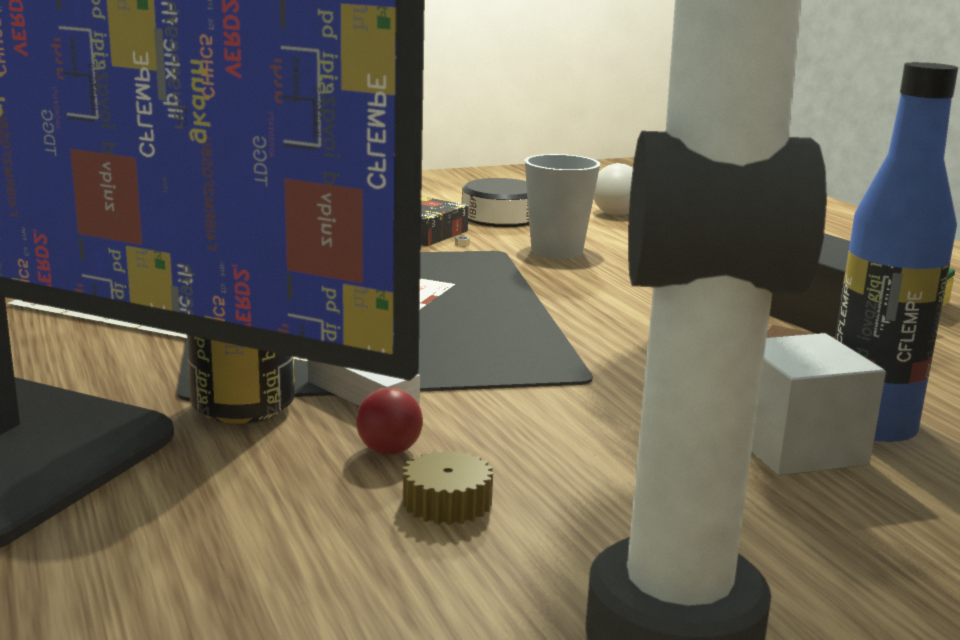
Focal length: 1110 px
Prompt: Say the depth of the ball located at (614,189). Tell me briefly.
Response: Around 118.5 centimeters.

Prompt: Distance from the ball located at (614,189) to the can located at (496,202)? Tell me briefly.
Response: Close to 13.4 centimeters.

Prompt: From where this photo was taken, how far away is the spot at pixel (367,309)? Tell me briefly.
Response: About 49.7 centimeters from the camera.

